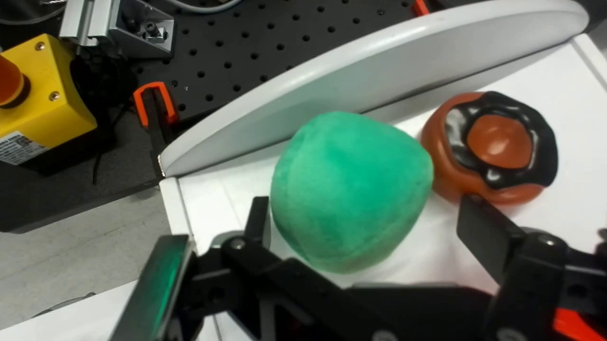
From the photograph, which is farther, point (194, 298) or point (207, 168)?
point (207, 168)

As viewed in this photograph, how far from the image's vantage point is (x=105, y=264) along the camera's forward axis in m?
0.988

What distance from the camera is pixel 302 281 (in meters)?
0.090

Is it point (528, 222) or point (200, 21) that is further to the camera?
point (200, 21)

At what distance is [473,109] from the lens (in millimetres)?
152

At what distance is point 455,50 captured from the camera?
16.8cm

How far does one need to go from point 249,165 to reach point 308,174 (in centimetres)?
6.6

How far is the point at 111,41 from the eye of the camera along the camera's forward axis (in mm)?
289

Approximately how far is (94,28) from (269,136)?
0.206 meters

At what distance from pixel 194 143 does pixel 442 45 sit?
0.402 feet

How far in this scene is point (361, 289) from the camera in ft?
0.321

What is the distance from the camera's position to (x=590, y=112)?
0.629ft

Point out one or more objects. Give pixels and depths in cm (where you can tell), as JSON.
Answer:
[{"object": "black perforated board", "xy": [265, 40], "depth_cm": 32.3}, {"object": "red-orange button", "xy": [9, 80]}, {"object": "yellow box", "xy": [47, 101], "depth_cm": 25.4}, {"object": "curved gray end panel", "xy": [379, 73], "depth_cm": 16.1}, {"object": "orange-and-black clamp", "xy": [156, 106], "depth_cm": 28.2}]

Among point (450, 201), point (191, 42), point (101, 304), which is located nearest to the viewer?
point (450, 201)

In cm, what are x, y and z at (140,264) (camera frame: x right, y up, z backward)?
(-46.0, -26.9, -98.5)

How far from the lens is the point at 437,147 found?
152 mm

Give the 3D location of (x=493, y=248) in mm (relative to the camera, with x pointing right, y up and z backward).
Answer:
(73, -30, -134)

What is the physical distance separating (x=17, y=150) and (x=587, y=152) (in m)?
0.378
